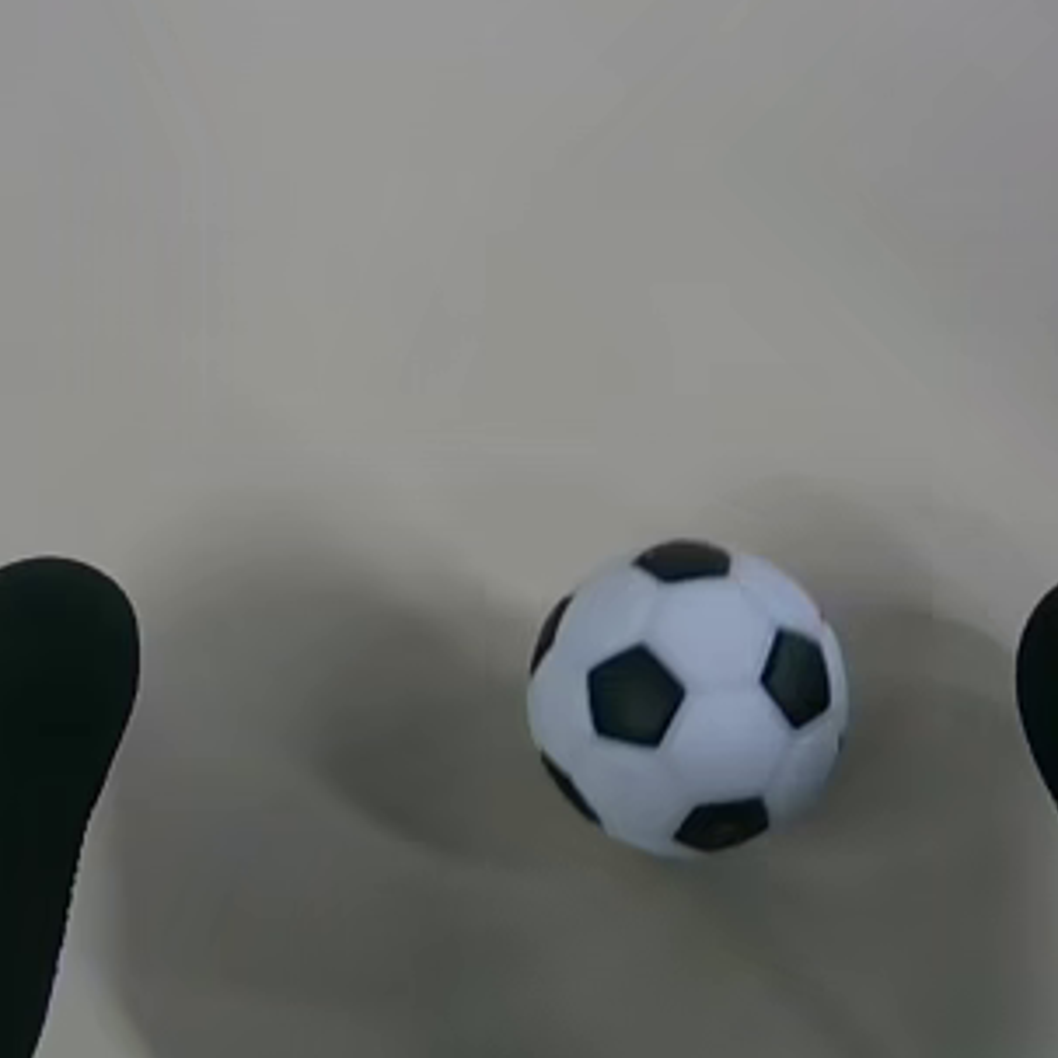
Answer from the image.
| the soccer ball physical width | 2.2cm |
| the soccer ball observed depth | 9.0cm |
